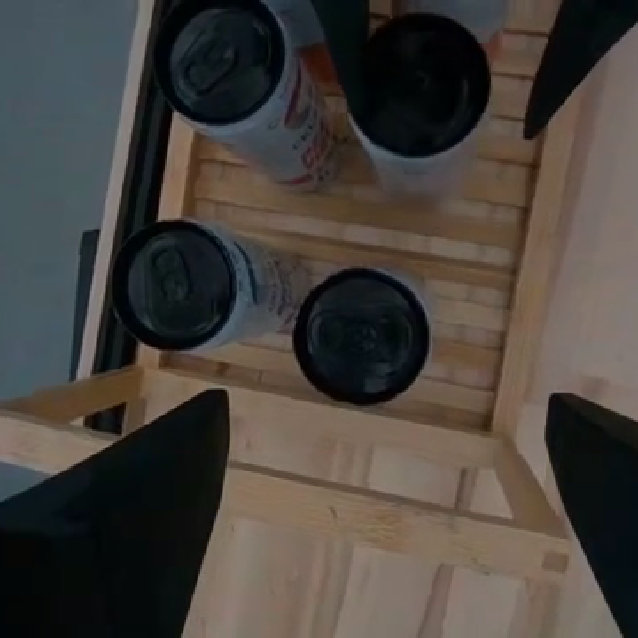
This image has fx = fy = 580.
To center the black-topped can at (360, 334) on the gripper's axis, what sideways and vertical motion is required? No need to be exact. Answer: It's 7 mm to the left and 26 mm down in the gripper's frame.
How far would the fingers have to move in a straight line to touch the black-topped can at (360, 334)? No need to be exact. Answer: Around 119 mm to the black-topped can at (360, 334).
